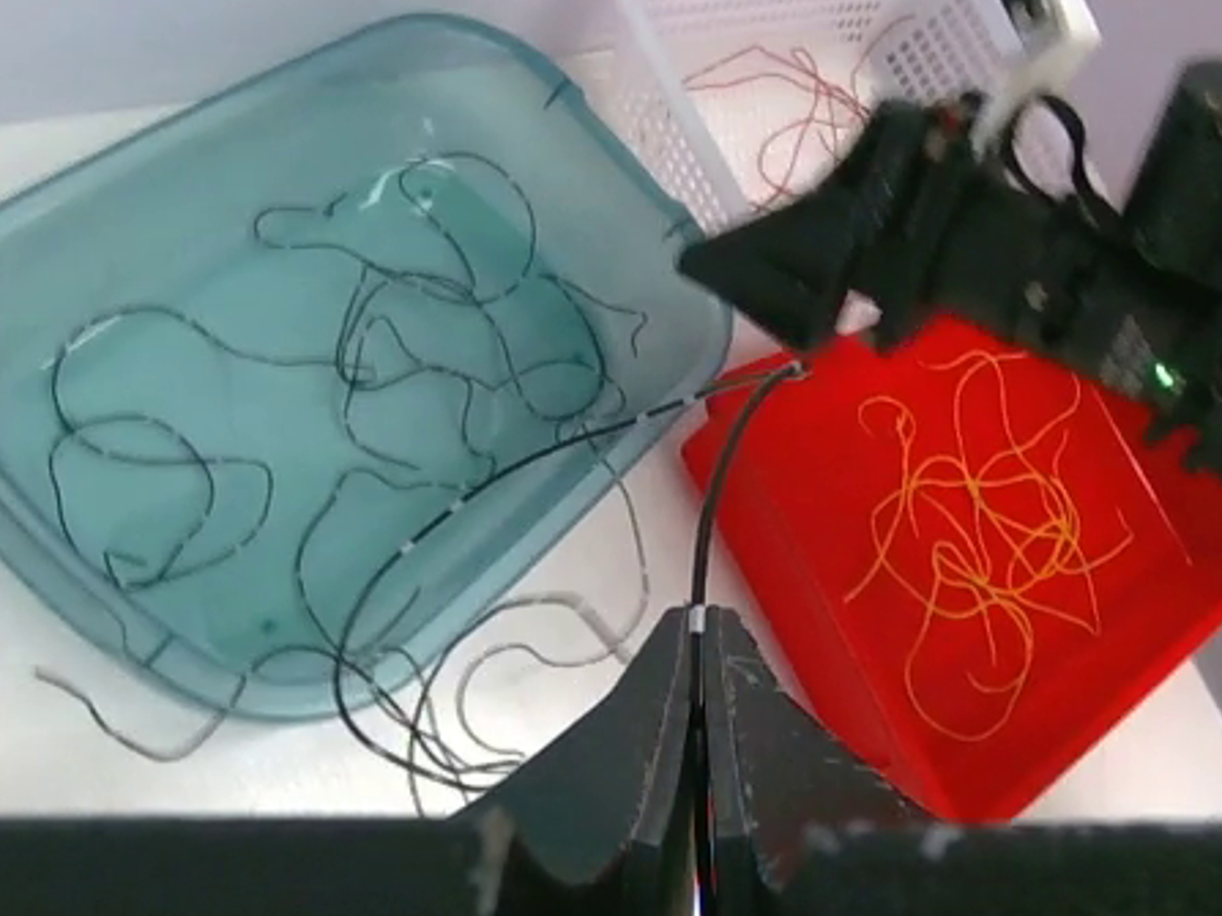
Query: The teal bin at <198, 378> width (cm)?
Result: The teal bin at <198, 378>: about 25.5cm.
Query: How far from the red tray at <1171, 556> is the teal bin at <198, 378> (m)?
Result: Close to 0.709m.
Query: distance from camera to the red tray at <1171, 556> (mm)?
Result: Looks like 853mm.
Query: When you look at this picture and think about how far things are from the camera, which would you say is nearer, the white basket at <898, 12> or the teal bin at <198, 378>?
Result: Going with the teal bin.
